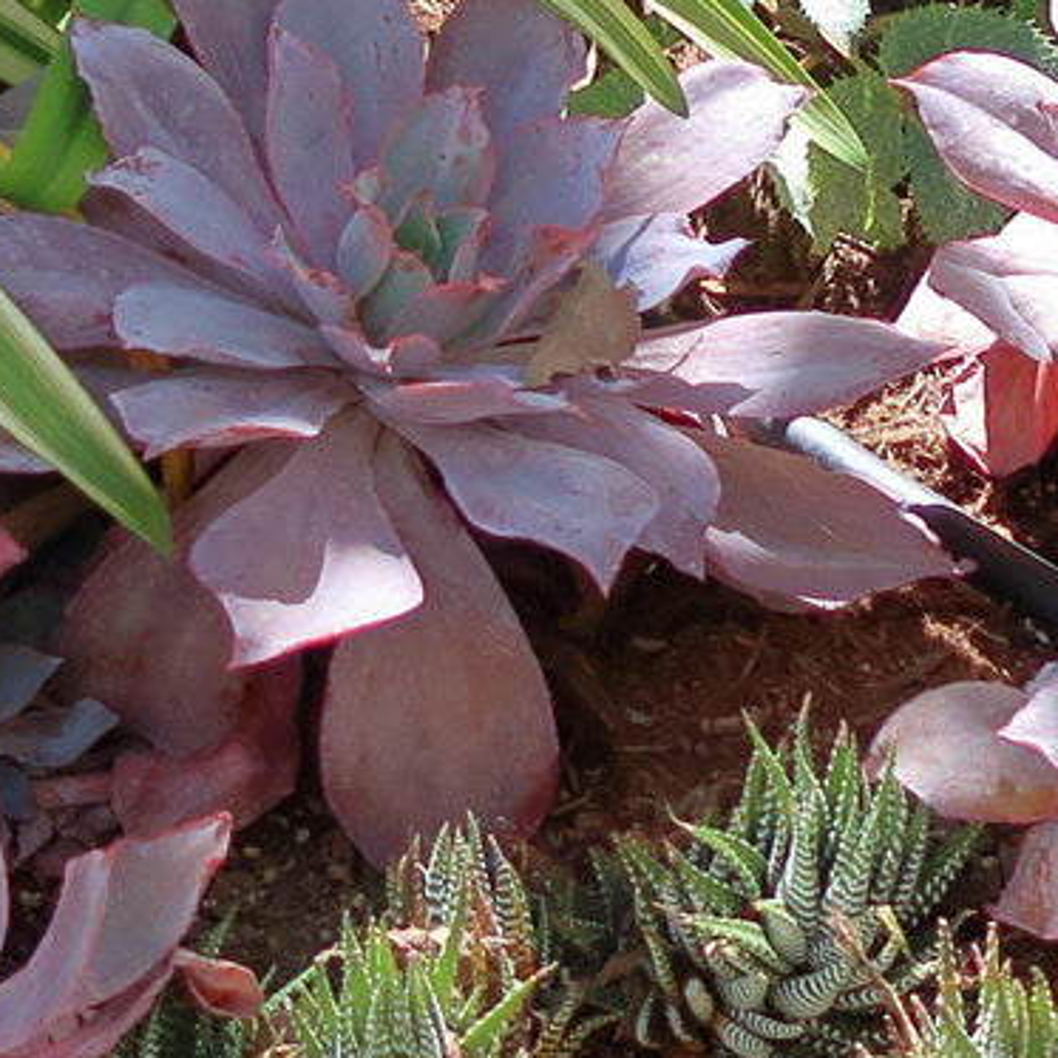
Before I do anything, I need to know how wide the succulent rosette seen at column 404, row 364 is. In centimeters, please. 25 cm
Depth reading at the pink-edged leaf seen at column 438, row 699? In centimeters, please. 116 cm
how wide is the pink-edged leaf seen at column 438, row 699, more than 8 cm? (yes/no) No
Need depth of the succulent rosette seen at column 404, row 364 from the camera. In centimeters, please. 114 cm
